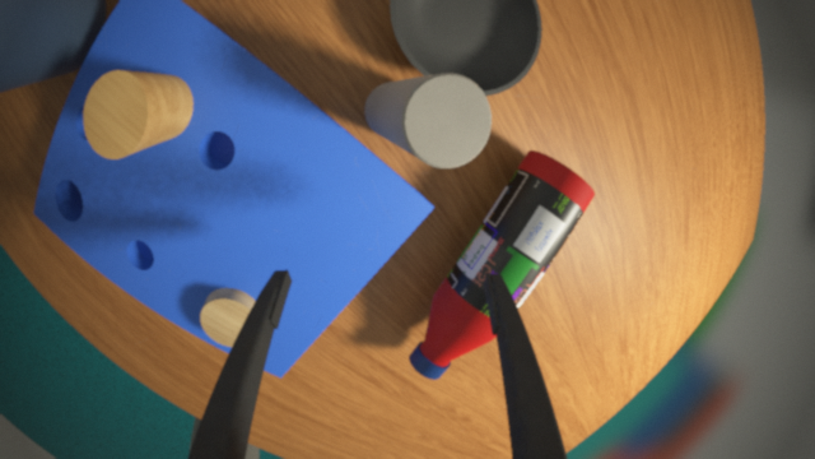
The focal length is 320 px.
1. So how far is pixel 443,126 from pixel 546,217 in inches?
4.1 inches
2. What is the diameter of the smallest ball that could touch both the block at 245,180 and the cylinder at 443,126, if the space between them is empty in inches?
0.4 inches
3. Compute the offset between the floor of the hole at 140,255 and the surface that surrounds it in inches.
0.5 inches
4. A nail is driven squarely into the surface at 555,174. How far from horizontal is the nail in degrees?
40°
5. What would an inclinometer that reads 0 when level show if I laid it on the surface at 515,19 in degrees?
45°
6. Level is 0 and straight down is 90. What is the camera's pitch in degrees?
61°
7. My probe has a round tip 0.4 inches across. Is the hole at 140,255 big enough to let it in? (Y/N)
Y
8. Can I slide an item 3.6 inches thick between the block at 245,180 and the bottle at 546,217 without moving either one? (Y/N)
N
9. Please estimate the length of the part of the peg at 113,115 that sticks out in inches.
1.8 inches
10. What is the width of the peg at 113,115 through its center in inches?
1.3 inches
